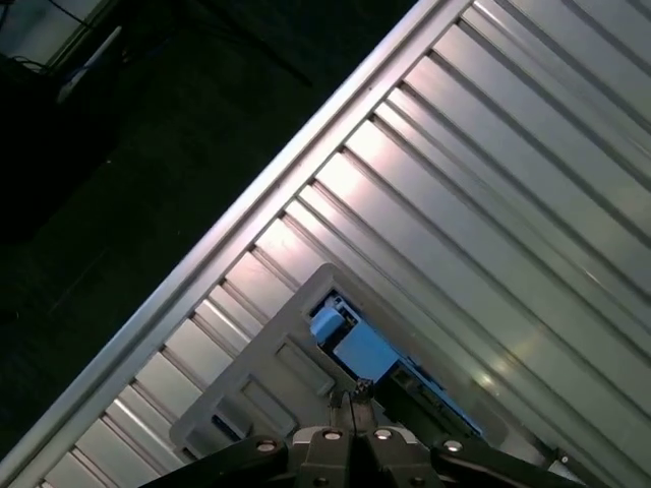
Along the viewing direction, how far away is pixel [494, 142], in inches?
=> 14.1 in.
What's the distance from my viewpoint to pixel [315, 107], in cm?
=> 116.3 cm.
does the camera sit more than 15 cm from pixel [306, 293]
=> Yes.
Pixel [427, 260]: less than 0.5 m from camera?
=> Yes.
